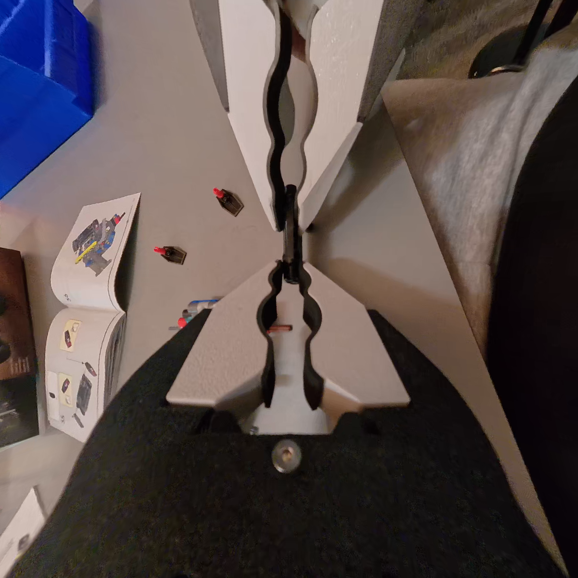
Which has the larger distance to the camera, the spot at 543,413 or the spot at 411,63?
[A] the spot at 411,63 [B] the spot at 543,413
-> A
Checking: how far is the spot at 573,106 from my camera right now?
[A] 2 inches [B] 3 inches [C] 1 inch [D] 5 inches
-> D
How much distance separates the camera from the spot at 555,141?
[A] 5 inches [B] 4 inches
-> A
